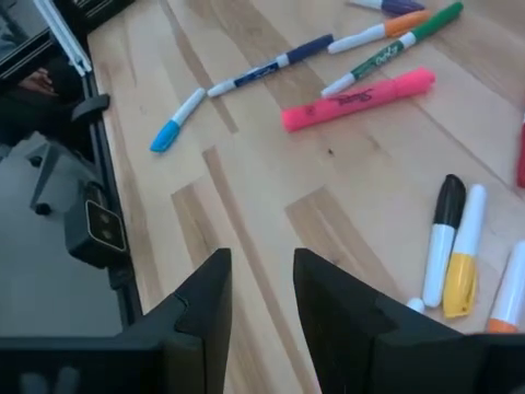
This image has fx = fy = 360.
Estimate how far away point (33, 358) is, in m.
0.036
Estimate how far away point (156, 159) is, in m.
0.373
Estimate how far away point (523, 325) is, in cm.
19.1
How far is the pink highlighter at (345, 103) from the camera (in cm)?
27.5
